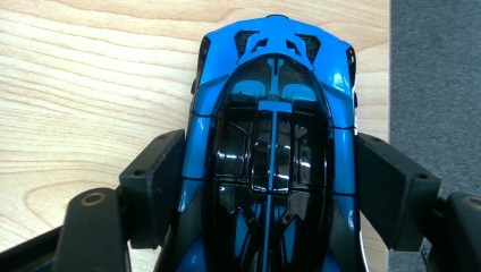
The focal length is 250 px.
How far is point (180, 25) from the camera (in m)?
0.146
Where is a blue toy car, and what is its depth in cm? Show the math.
Location: (268, 210)
Opposite edges: (186, 144), (352, 142)
Size in pixels = sqrt((352 - 186)**2 + (144 - 142)**2) = 166 px
Real size ~ 5.6 cm
Depth = focal length * real size / size in pixels = 250 * 5.6 / 166 = 8.4 cm
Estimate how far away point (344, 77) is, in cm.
8.8
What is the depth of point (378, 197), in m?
0.075
